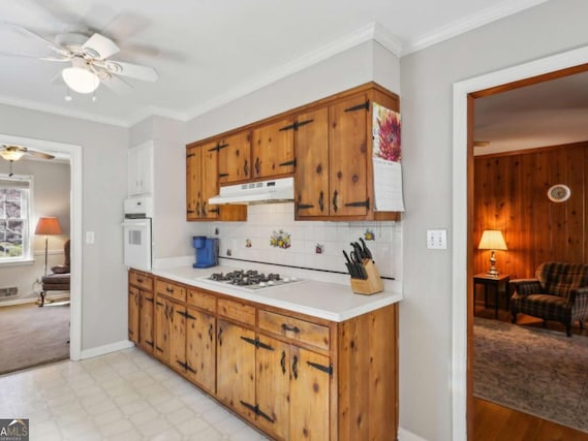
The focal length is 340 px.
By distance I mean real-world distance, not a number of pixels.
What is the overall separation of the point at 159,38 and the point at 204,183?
1.44 m

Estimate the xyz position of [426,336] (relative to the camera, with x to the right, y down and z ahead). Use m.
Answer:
(0.80, 0.70, 2.08)

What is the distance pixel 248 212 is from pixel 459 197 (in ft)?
6.50

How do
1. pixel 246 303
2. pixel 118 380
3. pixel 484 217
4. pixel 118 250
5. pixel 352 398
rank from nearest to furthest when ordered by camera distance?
1. pixel 352 398
2. pixel 246 303
3. pixel 118 380
4. pixel 118 250
5. pixel 484 217

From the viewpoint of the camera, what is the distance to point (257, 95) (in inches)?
107

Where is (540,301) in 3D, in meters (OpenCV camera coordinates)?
(3.12, 1.02, 4.35)

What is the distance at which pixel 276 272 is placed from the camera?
3.04m

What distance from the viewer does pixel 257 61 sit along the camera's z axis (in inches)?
95.3

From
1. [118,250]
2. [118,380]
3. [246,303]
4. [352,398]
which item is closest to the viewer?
[352,398]

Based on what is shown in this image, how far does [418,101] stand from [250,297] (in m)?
1.63

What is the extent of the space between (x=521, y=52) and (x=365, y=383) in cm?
193

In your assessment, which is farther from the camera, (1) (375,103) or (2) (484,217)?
(2) (484,217)

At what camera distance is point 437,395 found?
2023 millimetres

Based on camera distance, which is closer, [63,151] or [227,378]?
[227,378]

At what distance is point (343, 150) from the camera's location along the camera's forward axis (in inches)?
82.3

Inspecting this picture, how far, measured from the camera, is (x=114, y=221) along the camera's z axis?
3.71 meters

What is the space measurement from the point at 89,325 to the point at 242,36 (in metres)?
3.16

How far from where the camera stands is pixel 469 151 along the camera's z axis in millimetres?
1984

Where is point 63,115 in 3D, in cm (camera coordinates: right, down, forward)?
(-228, -104, 341)

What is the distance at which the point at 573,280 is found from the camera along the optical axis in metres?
4.41

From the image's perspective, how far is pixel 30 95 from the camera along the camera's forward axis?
3.03 meters

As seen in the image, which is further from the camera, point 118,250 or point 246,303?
point 118,250

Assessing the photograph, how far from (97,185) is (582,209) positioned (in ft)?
19.9
